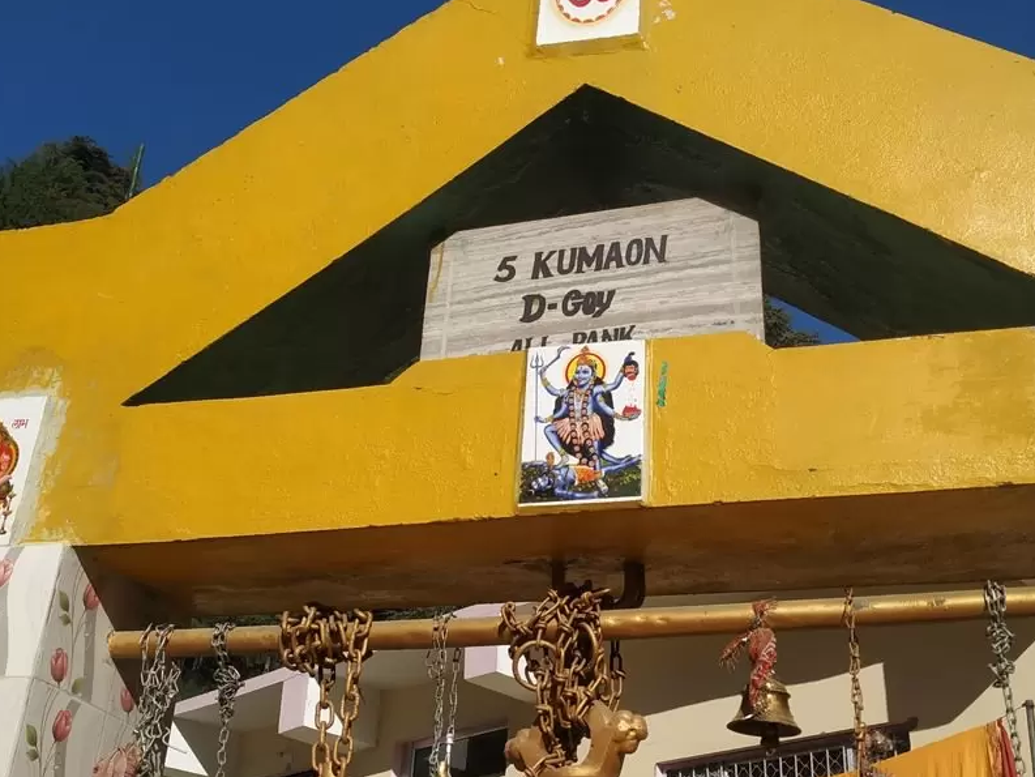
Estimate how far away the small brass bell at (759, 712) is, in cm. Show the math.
Edge pixels: (726, 726), (789, 702)
Physical size: about 21.1 cm
Size in pixels = sqrt((789 - 726)^2 + (726 - 702)^2) = 67 px
Focal length: about 1210 px
Depth = focal length * physical size / size in pixels = 1210 * 21.1 / 67 = 381.1 cm
